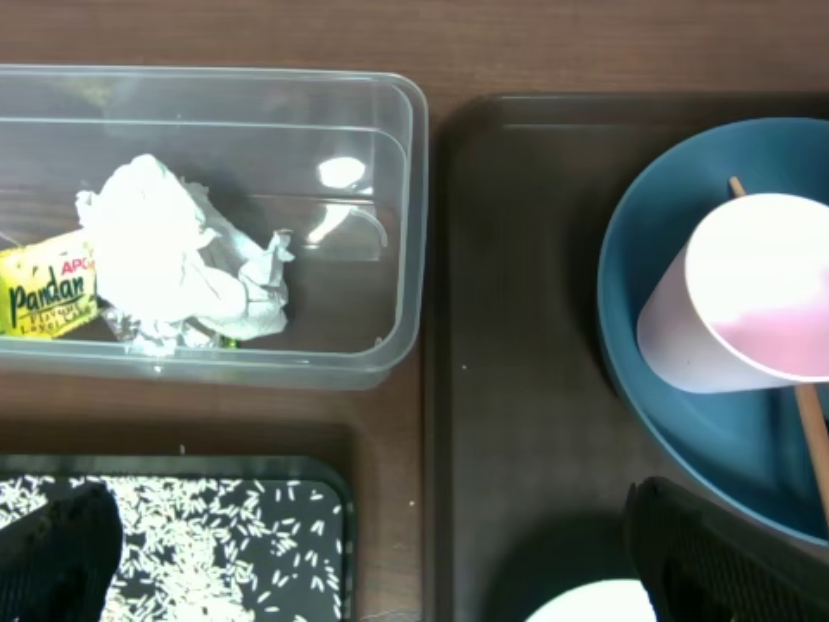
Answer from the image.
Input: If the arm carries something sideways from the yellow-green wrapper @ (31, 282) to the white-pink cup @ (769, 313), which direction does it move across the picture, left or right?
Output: Right
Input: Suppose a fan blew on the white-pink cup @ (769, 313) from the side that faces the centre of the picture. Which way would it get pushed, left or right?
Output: Right
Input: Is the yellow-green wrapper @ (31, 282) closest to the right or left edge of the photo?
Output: Left
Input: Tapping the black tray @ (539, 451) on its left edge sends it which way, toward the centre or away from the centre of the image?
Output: Away from the centre
